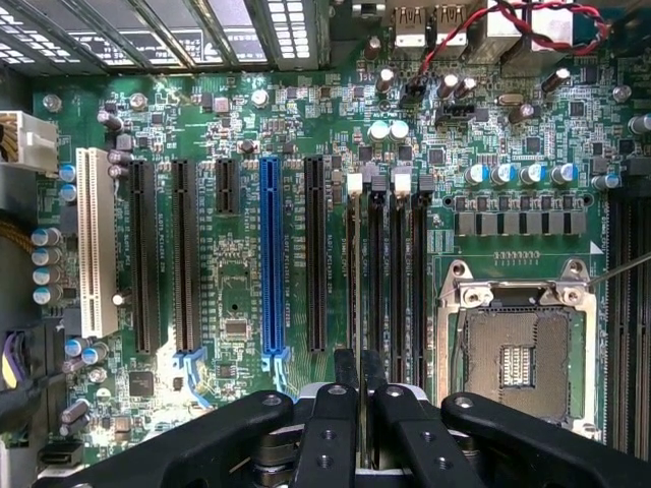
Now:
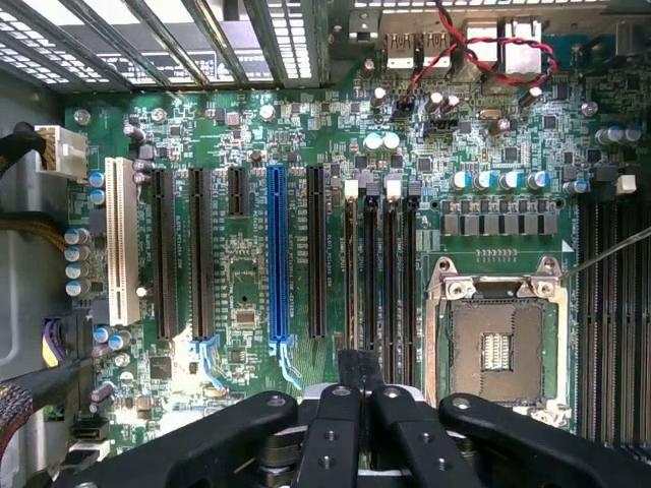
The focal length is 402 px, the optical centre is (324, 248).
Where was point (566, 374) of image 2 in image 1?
[594, 391]
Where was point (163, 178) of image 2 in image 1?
[142, 171]
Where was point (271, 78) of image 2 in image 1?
[264, 59]
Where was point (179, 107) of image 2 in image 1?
[161, 92]
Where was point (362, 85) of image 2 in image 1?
[366, 67]
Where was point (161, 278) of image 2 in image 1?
[140, 283]
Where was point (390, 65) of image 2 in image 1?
[398, 43]
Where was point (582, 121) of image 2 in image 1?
[613, 108]
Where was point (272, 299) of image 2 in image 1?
[265, 307]
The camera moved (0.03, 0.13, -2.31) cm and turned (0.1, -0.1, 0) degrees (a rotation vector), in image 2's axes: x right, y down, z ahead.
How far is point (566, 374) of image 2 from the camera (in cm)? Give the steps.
Match in image 1: (594, 391)
Lens distortion: small
With the camera's turn undone = (594, 391) rotated by (-0.1, 0.1, 0) degrees = (595, 392)
Shift in x = 595 - 566 = 29 px
Pixels from centre = 595 - 324 = 271 px
Depth = (focal length · move right - pixels from centre · move ahead) / shift = (402 · 0.03 - 271 · (-2.31)) / 29 = (12.06 - (-626.01)) / 29 = 638.07 / 29 = 22.0 cm
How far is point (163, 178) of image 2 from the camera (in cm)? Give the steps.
Match in image 1: (142, 171)
Lens distortion: small
With the camera's turn undone = (142, 171) rotated by (-0.1, 0.1, 0) degrees = (143, 172)
Shift in x = 143 - 163 = -20 px
Pixels from centre = 143 - 324 = -181 px
Depth = (focal length · move right - pixels from centre · move ahead) / shift = (402 · 0.03 - (-181) · (-2.31)) / (-20) = (12.06 - 418.11) / (-20) = -406.05 / (-20) = 20.3 cm
